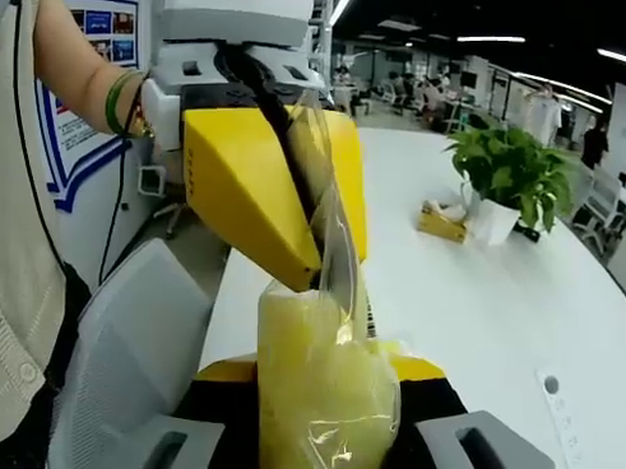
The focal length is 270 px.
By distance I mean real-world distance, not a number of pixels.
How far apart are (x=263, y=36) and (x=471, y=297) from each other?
1.829 feet

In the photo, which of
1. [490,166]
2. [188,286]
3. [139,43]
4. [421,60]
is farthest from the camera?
[421,60]

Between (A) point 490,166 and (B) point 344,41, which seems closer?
(A) point 490,166

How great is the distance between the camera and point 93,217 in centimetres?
127.7

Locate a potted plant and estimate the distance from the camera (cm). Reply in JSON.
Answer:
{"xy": [510, 173], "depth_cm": 45.9}

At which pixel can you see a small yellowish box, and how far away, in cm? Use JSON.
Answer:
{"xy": [440, 221], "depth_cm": 62.1}

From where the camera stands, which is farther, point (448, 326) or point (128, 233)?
point (128, 233)

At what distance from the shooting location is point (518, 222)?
2.206 feet

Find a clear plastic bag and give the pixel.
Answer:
(338, 244)

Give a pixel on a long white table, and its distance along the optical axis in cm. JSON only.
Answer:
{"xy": [485, 307], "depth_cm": 44.9}

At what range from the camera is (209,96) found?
67mm

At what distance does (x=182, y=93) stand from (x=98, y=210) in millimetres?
1841

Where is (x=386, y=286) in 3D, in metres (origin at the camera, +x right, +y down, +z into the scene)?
(0.146, 0.102, 0.510)

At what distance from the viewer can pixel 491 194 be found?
0.545 meters

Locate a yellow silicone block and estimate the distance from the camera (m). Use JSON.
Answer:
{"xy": [325, 403], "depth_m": 0.056}

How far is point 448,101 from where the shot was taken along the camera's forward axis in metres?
4.608

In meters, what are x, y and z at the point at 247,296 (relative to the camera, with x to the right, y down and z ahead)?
(-0.122, 0.115, 0.485)

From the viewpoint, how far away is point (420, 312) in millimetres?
452

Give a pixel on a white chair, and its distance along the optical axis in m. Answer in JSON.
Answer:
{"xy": [128, 346], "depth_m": 0.284}

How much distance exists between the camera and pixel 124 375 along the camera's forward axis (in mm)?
261

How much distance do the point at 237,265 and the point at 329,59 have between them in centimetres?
190.6

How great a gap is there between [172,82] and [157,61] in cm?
2.9

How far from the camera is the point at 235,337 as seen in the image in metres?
0.410
